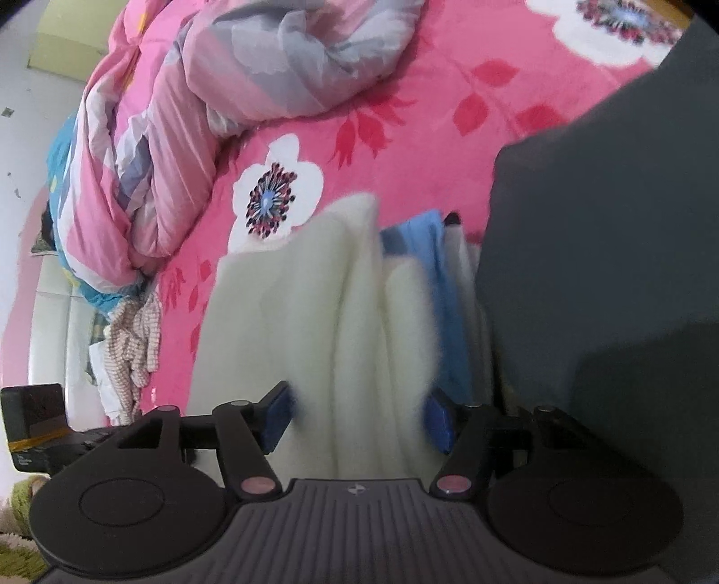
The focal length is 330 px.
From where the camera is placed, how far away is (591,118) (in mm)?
117

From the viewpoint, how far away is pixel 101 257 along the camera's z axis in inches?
25.60

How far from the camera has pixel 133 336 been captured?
0.786m

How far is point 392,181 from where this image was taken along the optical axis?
356 mm

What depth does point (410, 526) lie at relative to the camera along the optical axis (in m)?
0.047

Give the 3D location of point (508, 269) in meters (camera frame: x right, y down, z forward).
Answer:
(0.072, -0.020, 0.145)

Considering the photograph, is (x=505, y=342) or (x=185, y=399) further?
(x=185, y=399)

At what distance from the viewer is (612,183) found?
10.0cm

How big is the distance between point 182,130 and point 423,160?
1.532 feet

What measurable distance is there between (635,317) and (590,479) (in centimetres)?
6.6

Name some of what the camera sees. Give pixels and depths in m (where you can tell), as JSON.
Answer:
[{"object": "blue garment", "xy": [445, 279]}, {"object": "checked cloth", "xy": [135, 333], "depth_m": 0.818}, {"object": "dark grey folded garment", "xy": [607, 270], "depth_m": 0.097}]

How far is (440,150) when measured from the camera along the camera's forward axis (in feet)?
1.055

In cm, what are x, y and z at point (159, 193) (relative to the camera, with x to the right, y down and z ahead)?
(-42.4, -25.9, 60.4)

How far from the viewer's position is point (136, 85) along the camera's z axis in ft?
1.618

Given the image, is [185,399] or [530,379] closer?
[530,379]

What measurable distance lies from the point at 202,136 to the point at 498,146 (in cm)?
53.0

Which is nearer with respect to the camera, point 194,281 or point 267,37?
point 267,37

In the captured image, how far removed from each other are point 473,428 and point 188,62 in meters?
0.581
